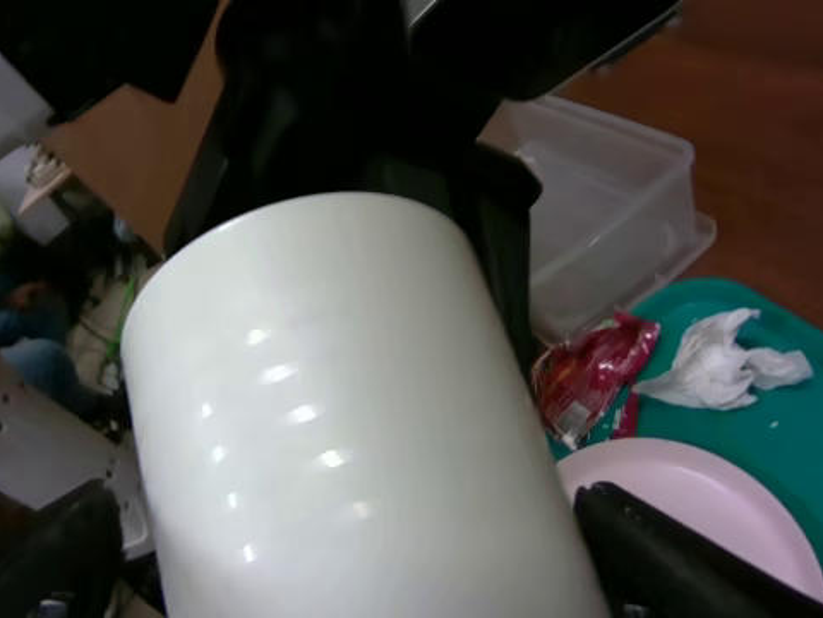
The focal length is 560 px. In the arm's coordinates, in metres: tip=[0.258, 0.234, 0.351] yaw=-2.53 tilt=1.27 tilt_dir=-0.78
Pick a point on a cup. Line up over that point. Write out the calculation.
Cup: at (338, 395)
Spot straight below the gripper: (347, 511)
Offset right in the image ≈ 0.016 m
Offset up in the image ≈ -0.001 m
Image right, in the arm's axes = (cos(yaw), sin(yaw)) = (cos(-2.53), sin(-2.53)) = (-0.819, -0.574)
Image up, in the arm's axes = (-sin(yaw), cos(yaw)) = (0.574, -0.819)
Move = offset right × image right + offset up × image up = 0.016 × (-0.819, -0.574) + (-0.001) × (0.574, -0.819) = (-0.014, -0.008) m
Target = tip + move = (0.258, 0.234) + (-0.014, -0.008) = (0.244, 0.226) m
Length of the move = √((-0.014)² + (-0.008)²) = 0.016 m
Lined up to begin with (within 0.02 m)? 0.016 < 0.02, so yes
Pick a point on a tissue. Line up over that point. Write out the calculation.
Tissue: at (732, 351)
Spot straight below the gripper: (347, 511)
Offset right in the image ≈ 0.133 m
Offset up in the image ≈ 0.222 m
Image right, in the arm's axes = (cos(yaw), sin(yaw)) = (cos(-2.53), sin(-2.53)) = (-0.819, -0.574)
Image up, in the arm's axes = (-sin(yaw), cos(yaw)) = (0.574, -0.819)
Move = offset right × image right + offset up × image up = 0.133 × (-0.819, -0.574) + 0.222 × (0.574, -0.819) = (0.019, -0.258) m
Target = tip + move = (0.258, 0.234) + (0.019, -0.258) = (0.277, -0.024) m
Length of the move = √(0.019² + (-0.258)²) = 0.259 m
Lined up to begin with (within 0.02 m)? 0.259 ≥ 0.02, so no
